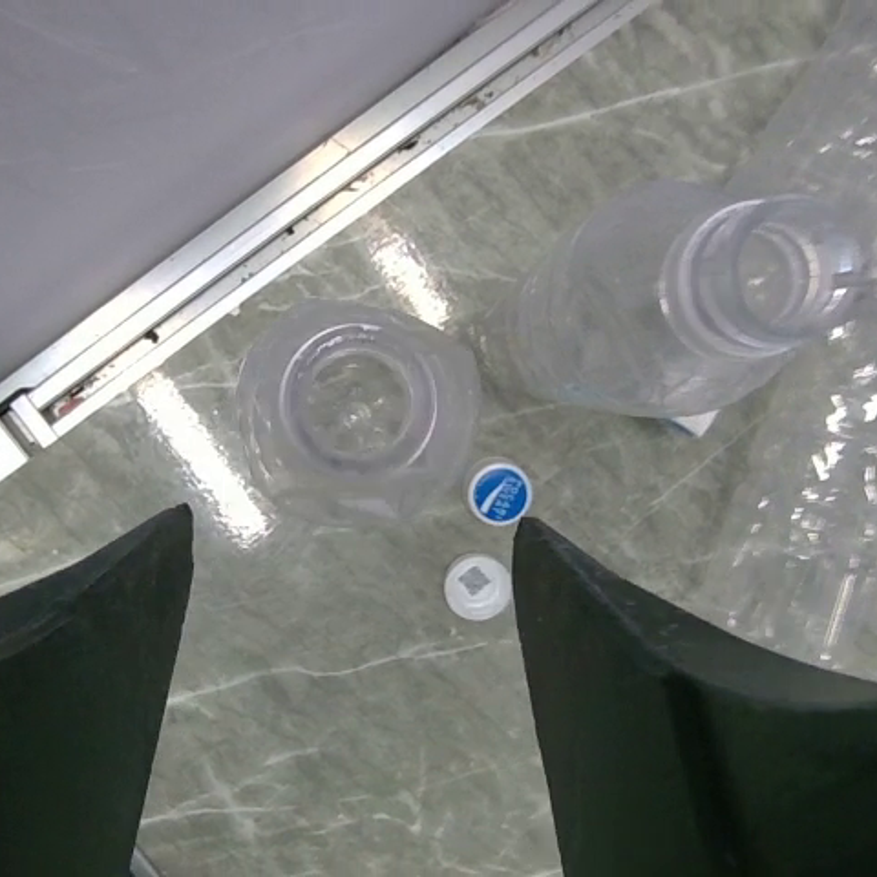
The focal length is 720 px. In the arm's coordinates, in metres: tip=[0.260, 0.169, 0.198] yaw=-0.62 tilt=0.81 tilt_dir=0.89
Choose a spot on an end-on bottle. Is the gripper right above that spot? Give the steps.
End-on bottle: at (355, 412)
Where the gripper would land: (350, 453)
Gap right in the image ≈ 0.002 m
Gap up in the image ≈ 0.020 m
Image right, in the arm's axes = (cos(yaw), sin(yaw)) = (cos(-0.62), sin(-0.62)) = (0.814, -0.581)
Image up, in the arm's axes = (-sin(yaw), cos(yaw)) = (0.581, 0.814)
Move = gap right × image right + gap up × image up = 0.002 × (0.814, -0.581) + 0.020 × (0.581, 0.814) = (0.013, 0.015) m
Target = tip + move = (0.260, 0.169) + (0.013, 0.015) = (0.273, 0.184) m
Length of the move = √(0.013² + 0.015²) = 0.01985 m
Lined up (within 0.02 m)? 0.01985 < 0.02, so yes
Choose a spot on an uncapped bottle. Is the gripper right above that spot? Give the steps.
Uncapped bottle: at (623, 338)
Where the gripper would land: (350, 453)
Gap right in the image ≈ 0.063 m
Gap up in the image ≈ 0.041 m
Image right, in the arm's axes = (cos(yaw), sin(yaw)) = (cos(-0.62), sin(-0.62)) = (0.814, -0.581)
Image up, in the arm's axes = (-sin(yaw), cos(yaw)) = (0.581, 0.814)
Move = gap right × image right + gap up × image up = 0.063 × (0.814, -0.581) + 0.041 × (0.581, 0.814) = (0.075, -0.003) m
Target = tip + move = (0.260, 0.169) + (0.075, -0.003) = (0.335, 0.166) m
Length of the move = √(0.075² + (-0.003)²) = 0.075 m
Lined up (within 0.02 m)? 0.075 ≥ 0.02, so no
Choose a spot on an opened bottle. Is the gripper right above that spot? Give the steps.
Opened bottle: at (660, 311)
Where the gripper would land: (350, 453)
Gap right in the image ≈ 0.063 m
Gap up in the image ≈ 0.045 m
Image right, in the arm's axes = (cos(yaw), sin(yaw)) = (cos(-0.62), sin(-0.62)) = (0.814, -0.581)
Image up, in the arm's axes = (-sin(yaw), cos(yaw)) = (0.581, 0.814)
Move = gap right × image right + gap up × image up = 0.063 × (0.814, -0.581) + 0.045 × (0.581, 0.814) = (0.077, 0.000) m
Target = tip + move = (0.260, 0.169) + (0.077, 0.000) = (0.337, 0.169) m
Length of the move = √(0.077² + 0.000²) = 0.077 m
Lined up (within 0.02 m)? 0.077 ≥ 0.02, so no
